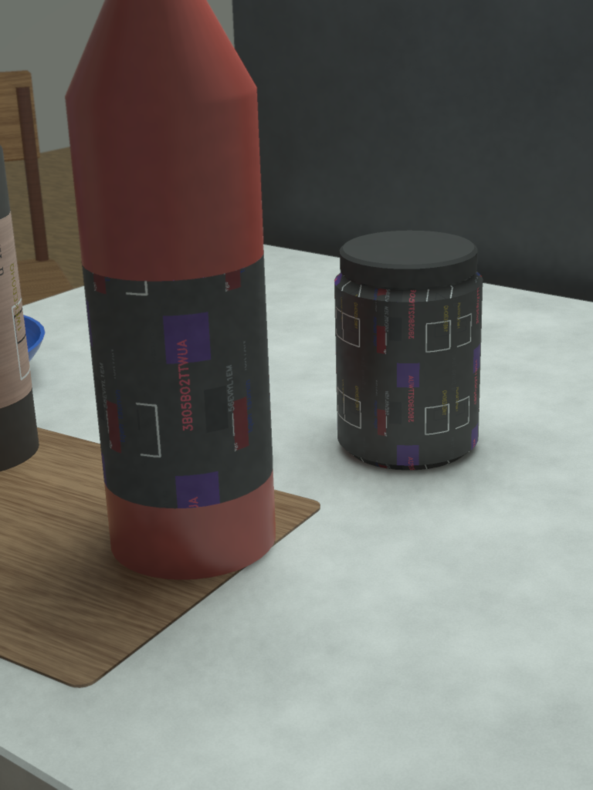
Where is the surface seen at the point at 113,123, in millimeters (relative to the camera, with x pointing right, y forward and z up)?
(-79, 514, 117)

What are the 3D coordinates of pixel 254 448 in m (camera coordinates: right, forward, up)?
(-0.021, 0.588, -0.026)

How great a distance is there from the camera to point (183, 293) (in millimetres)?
540

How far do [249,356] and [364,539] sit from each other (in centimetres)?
12.7

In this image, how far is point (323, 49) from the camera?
1.128 metres

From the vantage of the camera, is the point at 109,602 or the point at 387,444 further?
the point at 387,444

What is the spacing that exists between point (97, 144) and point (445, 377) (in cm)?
25.6

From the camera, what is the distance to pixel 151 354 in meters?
0.551

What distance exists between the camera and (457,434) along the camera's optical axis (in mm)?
701

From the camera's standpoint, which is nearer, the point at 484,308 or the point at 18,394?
the point at 18,394

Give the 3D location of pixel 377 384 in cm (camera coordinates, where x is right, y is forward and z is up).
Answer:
(4.6, 68.6, 0.6)

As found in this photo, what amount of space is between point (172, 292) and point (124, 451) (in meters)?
0.088

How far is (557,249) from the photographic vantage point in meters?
1.041

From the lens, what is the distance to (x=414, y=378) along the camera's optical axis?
2.227ft

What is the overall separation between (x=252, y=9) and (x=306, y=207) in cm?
19.9

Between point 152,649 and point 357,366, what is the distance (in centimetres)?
22.4

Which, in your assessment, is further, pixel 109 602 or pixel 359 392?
pixel 359 392

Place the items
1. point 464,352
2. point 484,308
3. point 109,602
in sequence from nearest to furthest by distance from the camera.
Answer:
1. point 109,602
2. point 464,352
3. point 484,308

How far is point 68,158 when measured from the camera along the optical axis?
6.123 meters

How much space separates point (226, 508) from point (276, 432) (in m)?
0.183

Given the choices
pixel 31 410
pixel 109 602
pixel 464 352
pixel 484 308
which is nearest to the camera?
pixel 109 602

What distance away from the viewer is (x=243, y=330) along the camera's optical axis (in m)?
0.562

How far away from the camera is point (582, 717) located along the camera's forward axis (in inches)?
19.15
